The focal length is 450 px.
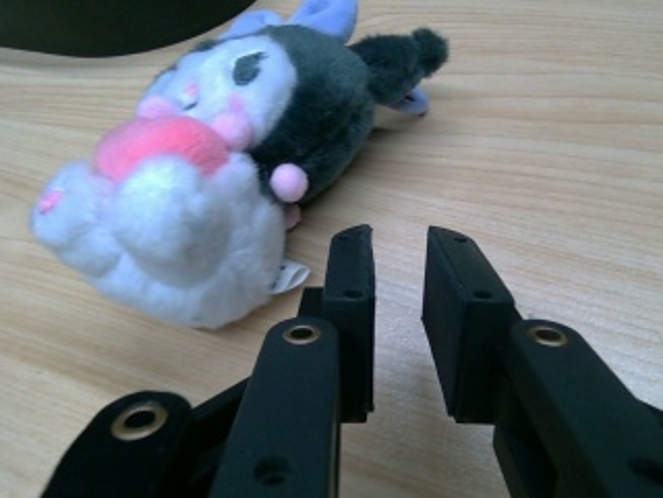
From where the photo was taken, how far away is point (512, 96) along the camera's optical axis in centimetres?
17.7

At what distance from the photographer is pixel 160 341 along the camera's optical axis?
13.5cm

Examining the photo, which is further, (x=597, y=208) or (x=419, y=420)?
(x=597, y=208)

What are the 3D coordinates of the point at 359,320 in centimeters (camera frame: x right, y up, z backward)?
(0.5, -1.2, -7.5)

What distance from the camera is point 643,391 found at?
0.355 ft

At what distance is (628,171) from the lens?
0.15m

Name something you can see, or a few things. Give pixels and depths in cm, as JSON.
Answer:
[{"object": "plush", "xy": [224, 156], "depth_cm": 11.7}]

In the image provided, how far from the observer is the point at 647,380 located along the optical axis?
0.359ft

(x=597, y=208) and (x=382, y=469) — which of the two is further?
(x=597, y=208)

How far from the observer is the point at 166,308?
0.12m

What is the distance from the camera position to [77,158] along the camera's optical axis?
0.19 m

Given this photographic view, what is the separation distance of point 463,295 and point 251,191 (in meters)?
0.07

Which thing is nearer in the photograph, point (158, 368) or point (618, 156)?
point (158, 368)

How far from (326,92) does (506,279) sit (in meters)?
0.07

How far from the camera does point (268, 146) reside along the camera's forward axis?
0.12 metres

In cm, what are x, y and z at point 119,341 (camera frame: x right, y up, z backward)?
(-6.2, -2.7, -13.6)

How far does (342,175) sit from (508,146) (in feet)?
0.20
